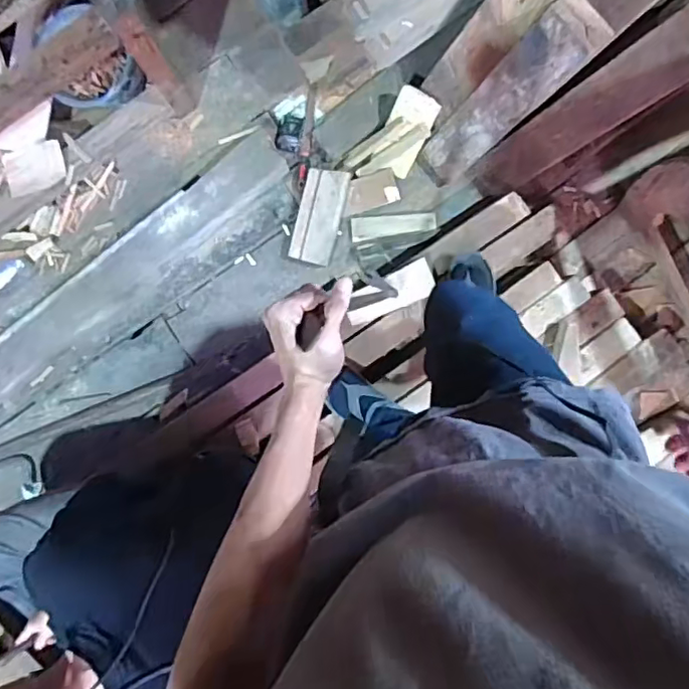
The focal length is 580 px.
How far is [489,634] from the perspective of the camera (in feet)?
0.869

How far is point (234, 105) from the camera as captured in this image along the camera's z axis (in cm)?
147.6

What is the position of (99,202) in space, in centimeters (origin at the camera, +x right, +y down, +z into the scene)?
(-64.5, -37.9, 149.3)

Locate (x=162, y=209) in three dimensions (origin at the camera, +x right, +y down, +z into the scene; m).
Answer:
(-0.458, -0.345, 1.432)

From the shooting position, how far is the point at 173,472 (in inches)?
43.43

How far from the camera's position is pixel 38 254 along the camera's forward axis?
1.499 meters

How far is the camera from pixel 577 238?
151.7 centimetres

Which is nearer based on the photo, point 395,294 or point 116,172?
point 395,294

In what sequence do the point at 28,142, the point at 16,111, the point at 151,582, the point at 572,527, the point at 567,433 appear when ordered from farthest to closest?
1. the point at 28,142
2. the point at 16,111
3. the point at 151,582
4. the point at 567,433
5. the point at 572,527

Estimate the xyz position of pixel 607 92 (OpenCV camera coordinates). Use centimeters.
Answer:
(52.1, -50.5, 110.8)

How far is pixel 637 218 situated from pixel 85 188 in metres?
1.378

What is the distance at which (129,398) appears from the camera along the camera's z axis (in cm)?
153.3

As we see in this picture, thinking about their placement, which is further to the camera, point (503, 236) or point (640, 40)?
point (503, 236)

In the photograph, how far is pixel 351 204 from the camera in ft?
4.885

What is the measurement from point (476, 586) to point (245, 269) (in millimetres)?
1319

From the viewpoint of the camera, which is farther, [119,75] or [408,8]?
[119,75]

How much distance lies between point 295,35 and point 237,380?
832 mm

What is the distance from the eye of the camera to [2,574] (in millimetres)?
1264

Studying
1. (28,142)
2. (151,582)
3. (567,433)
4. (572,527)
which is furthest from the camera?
(28,142)

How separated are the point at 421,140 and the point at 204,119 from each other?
57.5 cm

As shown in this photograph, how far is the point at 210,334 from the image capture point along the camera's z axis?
1584 millimetres

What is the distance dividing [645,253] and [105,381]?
56.68 inches

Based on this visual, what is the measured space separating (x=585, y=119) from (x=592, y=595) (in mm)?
1154
